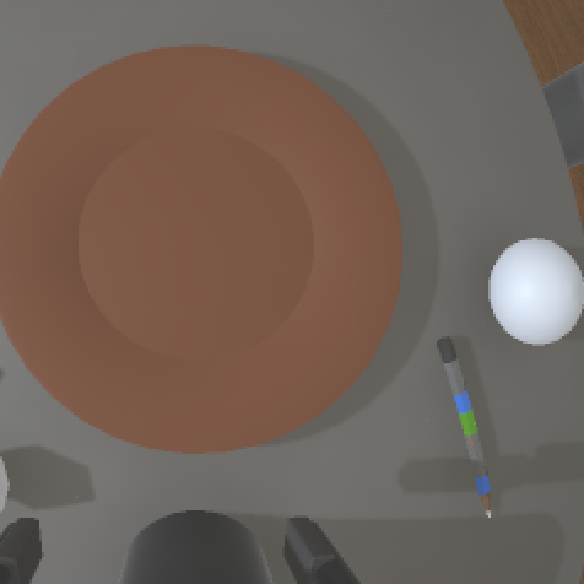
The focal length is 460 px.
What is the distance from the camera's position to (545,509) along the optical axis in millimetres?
275

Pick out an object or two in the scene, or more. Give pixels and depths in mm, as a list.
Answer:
- ball (536, 290): 214 mm
- plate (195, 249): 221 mm
- pencil (467, 418): 248 mm

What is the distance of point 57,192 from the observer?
20.1cm

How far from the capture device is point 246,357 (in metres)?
0.223

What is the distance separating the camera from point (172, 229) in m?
0.219

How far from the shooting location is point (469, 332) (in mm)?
259

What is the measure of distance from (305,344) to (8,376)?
0.153 m

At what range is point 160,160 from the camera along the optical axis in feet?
0.718

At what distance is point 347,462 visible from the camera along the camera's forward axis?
0.239 meters

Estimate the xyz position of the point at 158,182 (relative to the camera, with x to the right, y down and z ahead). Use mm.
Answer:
(-64, -55, 218)

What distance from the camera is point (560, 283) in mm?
211

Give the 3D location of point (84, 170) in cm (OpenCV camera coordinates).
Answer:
(-9.9, -6.3, 20.7)
